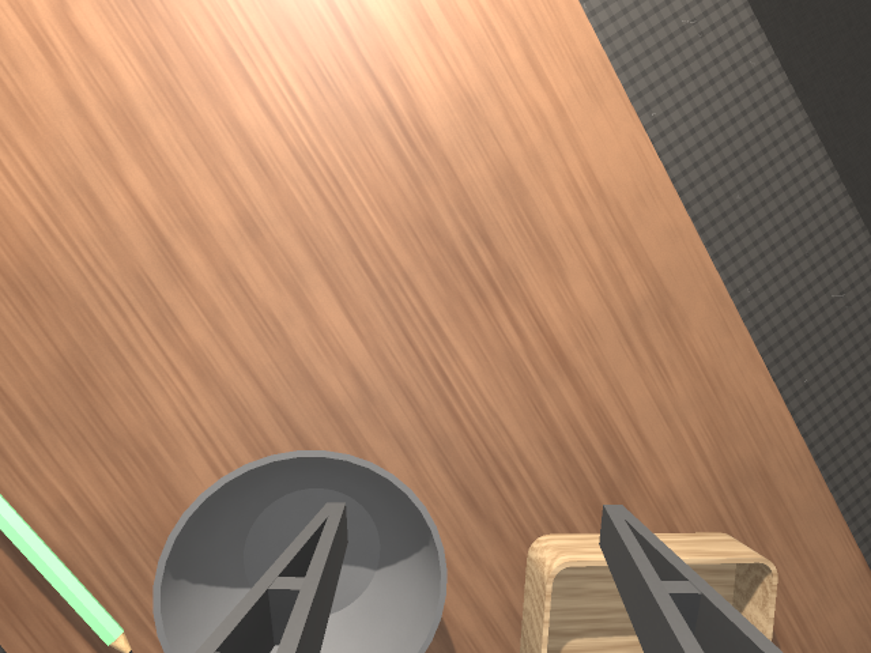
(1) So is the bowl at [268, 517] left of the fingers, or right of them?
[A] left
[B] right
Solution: A
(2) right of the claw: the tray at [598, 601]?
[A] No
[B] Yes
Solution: B
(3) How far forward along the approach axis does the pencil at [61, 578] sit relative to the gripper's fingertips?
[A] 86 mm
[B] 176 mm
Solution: A
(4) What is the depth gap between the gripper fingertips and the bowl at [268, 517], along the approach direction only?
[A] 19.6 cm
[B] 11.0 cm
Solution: B
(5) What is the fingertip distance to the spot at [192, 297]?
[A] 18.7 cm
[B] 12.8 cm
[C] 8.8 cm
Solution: A
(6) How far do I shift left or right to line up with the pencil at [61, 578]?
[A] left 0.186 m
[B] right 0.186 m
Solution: A
